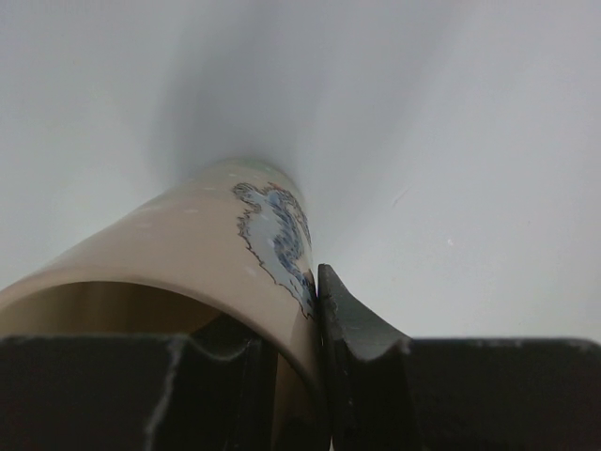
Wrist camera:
distance camera to the surface at 311,131: 19.3 cm
the surface at 211,341/the surface at 541,318 farther from lens: the surface at 541,318
estimated depth of the beige cup at 189,255: 8.4 cm
measured distance the beige cup at 189,255 to the surface at 311,131: 12.7 cm
